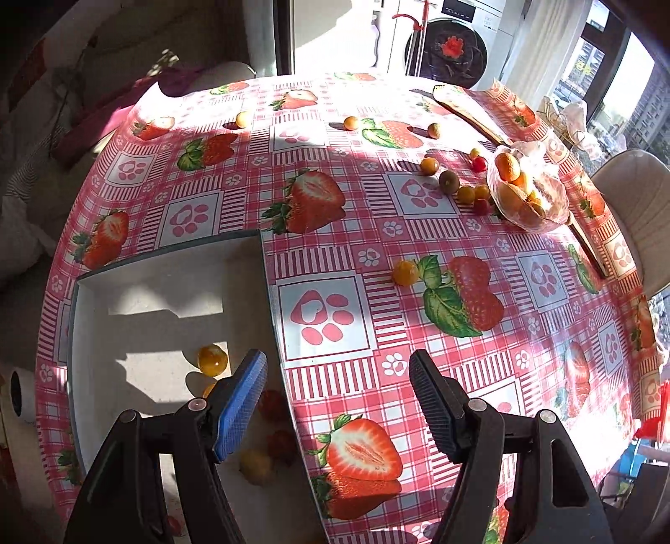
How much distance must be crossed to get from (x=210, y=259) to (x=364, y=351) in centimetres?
14.8

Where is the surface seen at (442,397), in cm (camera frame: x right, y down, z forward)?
(3.6, 3.8, 7.7)

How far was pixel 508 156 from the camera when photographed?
0.23 meters

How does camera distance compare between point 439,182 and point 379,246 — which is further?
point 439,182

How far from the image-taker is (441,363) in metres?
0.19

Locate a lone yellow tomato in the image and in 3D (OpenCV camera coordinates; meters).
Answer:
(405, 272), at (0.055, -0.011, 0.203)

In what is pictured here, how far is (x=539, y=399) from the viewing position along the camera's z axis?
17.5 cm

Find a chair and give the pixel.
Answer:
(628,201)

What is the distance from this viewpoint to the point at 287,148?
283 mm

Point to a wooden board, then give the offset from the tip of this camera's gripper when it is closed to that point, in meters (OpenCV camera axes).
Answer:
[473, 115], offset (0.261, -0.362, 0.235)

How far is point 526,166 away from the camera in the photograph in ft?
0.87

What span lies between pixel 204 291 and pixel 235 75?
0.72 m

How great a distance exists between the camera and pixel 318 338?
0.19 m

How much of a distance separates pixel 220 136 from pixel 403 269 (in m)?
0.31

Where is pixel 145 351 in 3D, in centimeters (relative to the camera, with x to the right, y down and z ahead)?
(-16.5, 5.7, 17.2)

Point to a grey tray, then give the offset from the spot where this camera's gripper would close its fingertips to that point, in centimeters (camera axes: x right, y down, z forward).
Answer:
(268, 293), offset (-4.6, -3.0, 3.8)

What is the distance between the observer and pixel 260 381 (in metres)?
0.10

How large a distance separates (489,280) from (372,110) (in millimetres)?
310

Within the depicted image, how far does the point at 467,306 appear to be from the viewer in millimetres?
211

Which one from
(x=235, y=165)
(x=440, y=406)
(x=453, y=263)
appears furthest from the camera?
(x=235, y=165)

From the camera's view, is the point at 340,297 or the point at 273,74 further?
the point at 273,74
